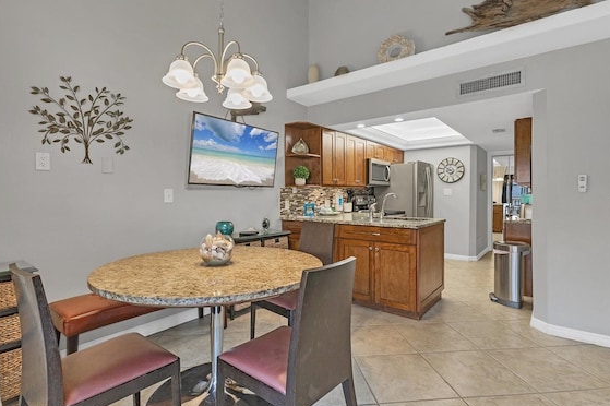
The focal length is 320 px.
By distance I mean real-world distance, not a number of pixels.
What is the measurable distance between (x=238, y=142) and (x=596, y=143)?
3.17 m

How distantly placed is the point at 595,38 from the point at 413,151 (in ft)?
13.6

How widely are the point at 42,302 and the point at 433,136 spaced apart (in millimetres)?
6213

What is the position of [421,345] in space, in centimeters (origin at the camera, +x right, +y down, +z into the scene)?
(94, 115, 259)

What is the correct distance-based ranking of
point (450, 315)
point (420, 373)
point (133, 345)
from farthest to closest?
point (450, 315) > point (420, 373) > point (133, 345)

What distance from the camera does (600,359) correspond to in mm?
2345

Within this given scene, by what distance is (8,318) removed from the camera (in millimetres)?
1813

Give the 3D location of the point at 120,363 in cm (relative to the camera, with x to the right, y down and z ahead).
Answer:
(-77, 67, 133)

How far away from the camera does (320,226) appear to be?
8.67ft

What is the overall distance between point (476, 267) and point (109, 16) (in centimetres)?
588

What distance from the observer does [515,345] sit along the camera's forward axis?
102 inches

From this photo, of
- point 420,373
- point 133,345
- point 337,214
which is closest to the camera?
point 133,345

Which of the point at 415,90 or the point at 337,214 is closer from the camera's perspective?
the point at 415,90

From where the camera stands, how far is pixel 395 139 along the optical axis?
5.88m

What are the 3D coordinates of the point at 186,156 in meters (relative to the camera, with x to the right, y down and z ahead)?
(-1.15, -0.45, 3.04)

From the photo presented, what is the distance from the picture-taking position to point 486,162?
639 cm

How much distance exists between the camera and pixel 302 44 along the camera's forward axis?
4436 millimetres

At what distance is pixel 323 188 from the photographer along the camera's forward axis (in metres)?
5.08

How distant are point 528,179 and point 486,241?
3.38 m

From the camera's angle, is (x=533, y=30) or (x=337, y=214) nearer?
(x=533, y=30)

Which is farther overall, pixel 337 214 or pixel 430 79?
pixel 337 214

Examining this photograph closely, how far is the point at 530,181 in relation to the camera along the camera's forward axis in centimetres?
364

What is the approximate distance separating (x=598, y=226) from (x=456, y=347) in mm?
1487
